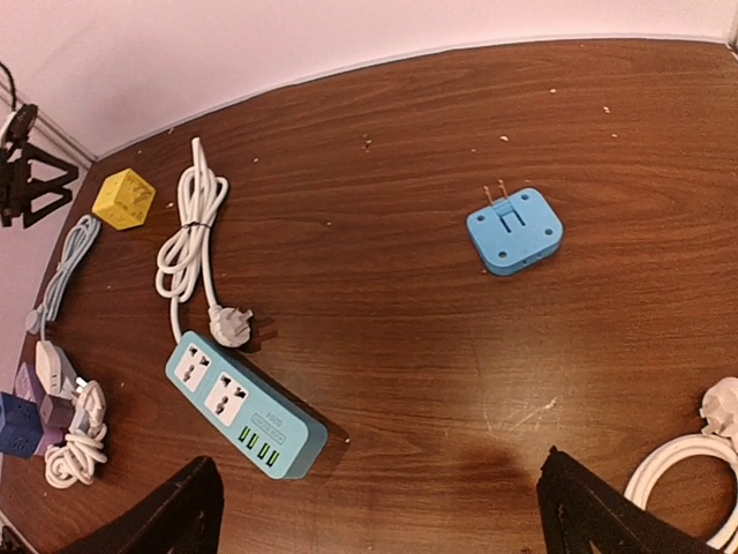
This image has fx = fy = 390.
1. How far is the spot at (393,66) to the spot at (678,441)? (Unit: metres)
0.476 m
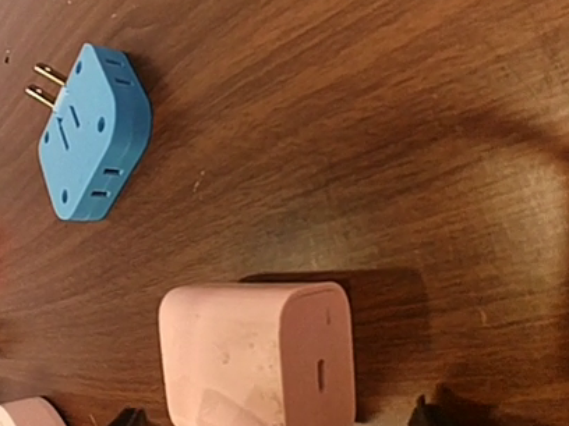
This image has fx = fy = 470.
2. How far is the spot at (342,325) to the spot at (458,379)? (Unit: metres)
0.030 m
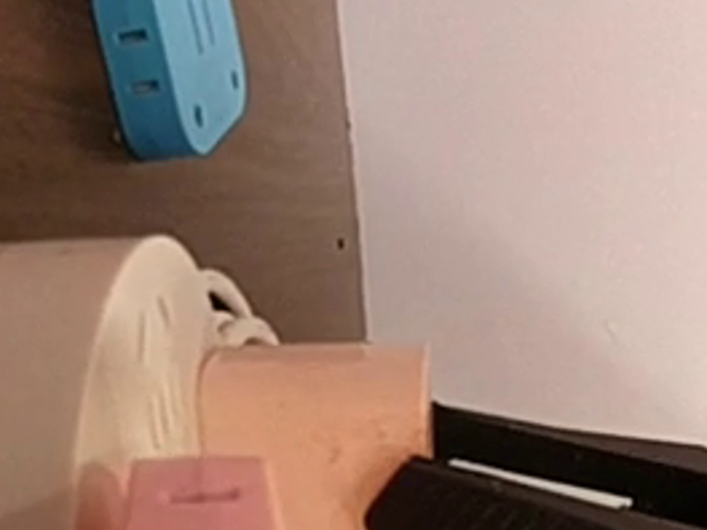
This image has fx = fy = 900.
3. How far is the spot at (330,400) to the spot at (325,368)? (Unit: metres)
0.007 m
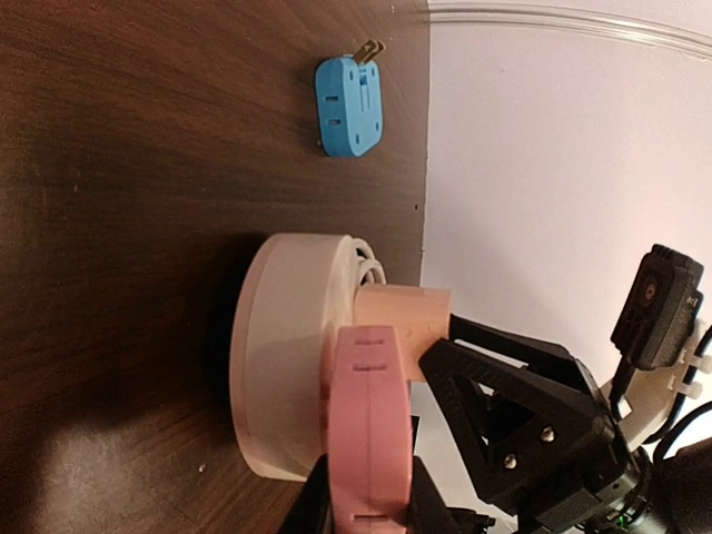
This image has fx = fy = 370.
4. How far is the spot at (620,403) to the spot at (549,245)? (Unit: metres)
0.433 m
